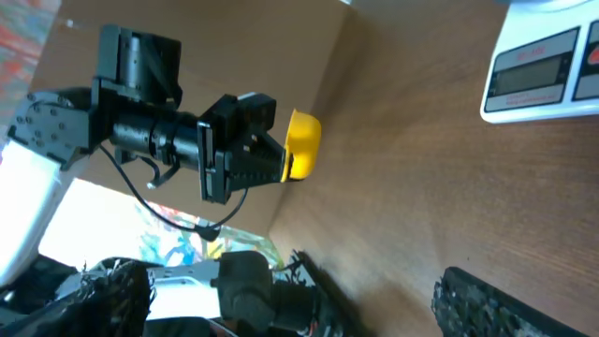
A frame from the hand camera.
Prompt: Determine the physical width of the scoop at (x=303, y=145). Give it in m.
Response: 0.029 metres.

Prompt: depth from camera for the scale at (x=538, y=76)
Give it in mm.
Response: 235 millimetres.

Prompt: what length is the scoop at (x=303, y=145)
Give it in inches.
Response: 2.4 inches.

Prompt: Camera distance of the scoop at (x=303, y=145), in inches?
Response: 10.7 inches.

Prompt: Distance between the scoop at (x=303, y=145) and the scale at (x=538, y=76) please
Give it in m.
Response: 0.193 metres.

